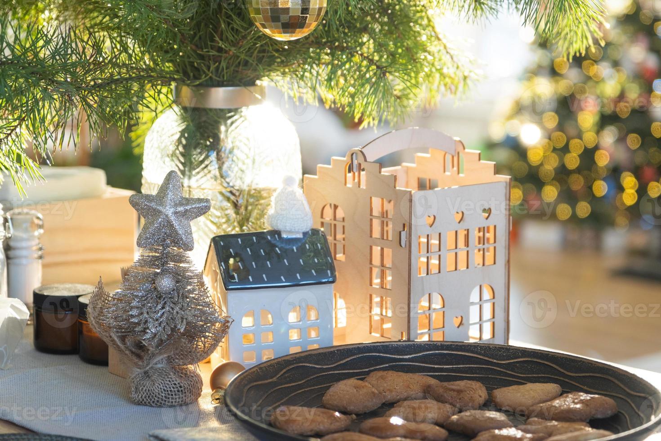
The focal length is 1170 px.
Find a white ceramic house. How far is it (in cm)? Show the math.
Location: (271, 294)
Edges: (269, 230), (274, 357)
Span in pixels = sqrt((274 - 269)^2 + (357 - 230)^2) = 127 px
Actual span: about 11.4 cm
Depth = focal length * actual span / span in pixels = 1170 * 11.4 / 127 = 105.0 cm
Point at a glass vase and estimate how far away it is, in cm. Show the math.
Location: (223, 156)
Edges: (204, 88), (243, 230)
Span in pixels = sqrt((243 - 204)^2 + (230 - 88)^2) = 147 px
Actual span: about 14.2 cm
Depth = focal length * actual span / span in pixels = 1170 * 14.2 / 147 = 113.0 cm
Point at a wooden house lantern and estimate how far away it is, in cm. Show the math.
Location: (416, 241)
Edges: (367, 144), (466, 340)
Span in pixels = sqrt((466 - 367)^2 + (340 - 144)^2) = 220 px
Actual span: about 21.3 cm
Depth = focal length * actual span / span in pixels = 1170 * 21.3 / 220 = 113.3 cm
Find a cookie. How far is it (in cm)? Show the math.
Location: (574, 408)
Edges: (526, 412), (617, 404)
Span in pixels = sqrt((617 - 526)^2 + (412 - 404)^2) = 91 px
Actual span: about 7.3 cm
Depth = focal length * actual span / span in pixels = 1170 * 7.3 / 91 = 93.9 cm
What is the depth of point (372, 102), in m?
1.19
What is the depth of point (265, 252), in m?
1.05
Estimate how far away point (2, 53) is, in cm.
102.4
